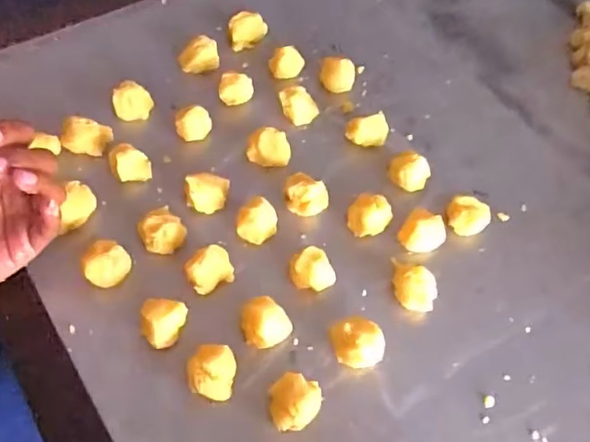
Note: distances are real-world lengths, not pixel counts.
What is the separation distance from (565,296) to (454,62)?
25.6cm

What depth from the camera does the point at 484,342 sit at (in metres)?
0.418

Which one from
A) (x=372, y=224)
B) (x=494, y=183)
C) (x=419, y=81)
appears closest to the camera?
(x=372, y=224)

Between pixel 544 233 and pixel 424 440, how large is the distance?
210 mm

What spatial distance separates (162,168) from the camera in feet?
1.530

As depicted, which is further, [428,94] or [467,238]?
[428,94]

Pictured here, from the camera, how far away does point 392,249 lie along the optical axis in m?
0.448

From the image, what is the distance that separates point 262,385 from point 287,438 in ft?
0.122

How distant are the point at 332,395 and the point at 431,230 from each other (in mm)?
152

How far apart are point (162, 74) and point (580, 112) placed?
1.321ft

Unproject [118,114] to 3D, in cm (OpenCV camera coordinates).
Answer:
(-15.2, -9.2, 47.2)

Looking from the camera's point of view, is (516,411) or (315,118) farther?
(315,118)

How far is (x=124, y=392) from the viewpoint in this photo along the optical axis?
356mm

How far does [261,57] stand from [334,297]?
25.5 cm

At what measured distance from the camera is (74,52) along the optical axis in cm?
48.5

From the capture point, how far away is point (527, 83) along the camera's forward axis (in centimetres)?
56.0

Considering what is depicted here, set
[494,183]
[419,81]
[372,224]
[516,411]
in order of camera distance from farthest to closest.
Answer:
[419,81], [494,183], [372,224], [516,411]

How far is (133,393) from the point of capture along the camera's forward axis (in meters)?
0.355

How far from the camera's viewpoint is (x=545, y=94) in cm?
55.7

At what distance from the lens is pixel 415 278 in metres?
0.414

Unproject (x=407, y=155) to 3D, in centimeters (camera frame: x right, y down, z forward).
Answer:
(9.4, -5.5, 47.4)

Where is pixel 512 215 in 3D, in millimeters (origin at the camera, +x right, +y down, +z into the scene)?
(183, -5, 484)

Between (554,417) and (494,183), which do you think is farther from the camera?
(494,183)
